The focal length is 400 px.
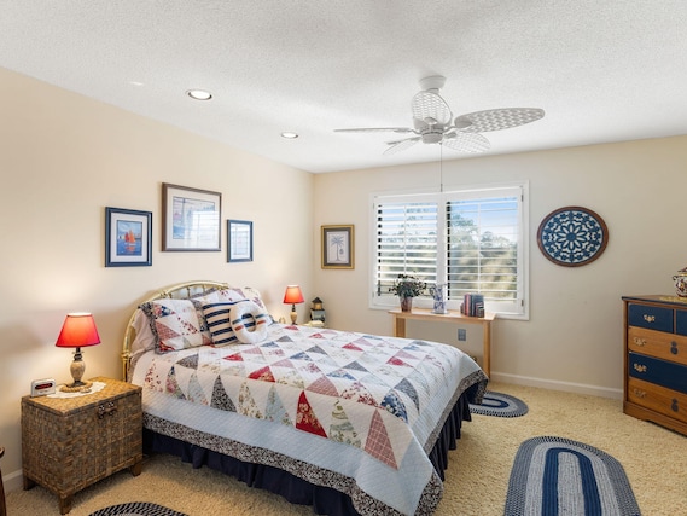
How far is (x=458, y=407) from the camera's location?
3.07 meters

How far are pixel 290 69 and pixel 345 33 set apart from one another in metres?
0.51

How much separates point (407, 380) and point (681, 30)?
7.63ft

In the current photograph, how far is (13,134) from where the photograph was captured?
2415 mm

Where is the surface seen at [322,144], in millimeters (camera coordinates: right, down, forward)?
(-212, -1152, 4081)

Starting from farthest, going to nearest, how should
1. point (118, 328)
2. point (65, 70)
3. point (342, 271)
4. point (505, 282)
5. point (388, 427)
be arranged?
point (342, 271)
point (505, 282)
point (118, 328)
point (65, 70)
point (388, 427)

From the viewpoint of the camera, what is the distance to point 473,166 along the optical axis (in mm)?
4668

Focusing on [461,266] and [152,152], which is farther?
[461,266]

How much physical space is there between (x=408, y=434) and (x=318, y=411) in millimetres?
504

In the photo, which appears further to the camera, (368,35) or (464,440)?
(464,440)

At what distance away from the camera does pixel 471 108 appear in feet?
10.3

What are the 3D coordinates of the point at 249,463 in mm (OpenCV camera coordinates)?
(-565, 1227, 2383)

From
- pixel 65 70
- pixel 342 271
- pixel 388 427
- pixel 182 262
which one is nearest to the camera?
pixel 388 427

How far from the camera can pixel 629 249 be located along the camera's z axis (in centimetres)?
402

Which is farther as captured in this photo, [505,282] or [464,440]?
[505,282]

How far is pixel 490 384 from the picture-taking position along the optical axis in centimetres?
445

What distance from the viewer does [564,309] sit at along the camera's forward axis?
4.28 metres

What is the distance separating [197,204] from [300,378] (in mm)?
2082

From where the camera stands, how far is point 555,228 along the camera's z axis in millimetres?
4290

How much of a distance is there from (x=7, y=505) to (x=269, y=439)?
156 centimetres

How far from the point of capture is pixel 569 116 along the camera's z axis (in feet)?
10.9

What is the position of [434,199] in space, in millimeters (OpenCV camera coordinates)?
(1086, -698, 4905)

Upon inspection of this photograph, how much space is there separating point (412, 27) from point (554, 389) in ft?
12.7
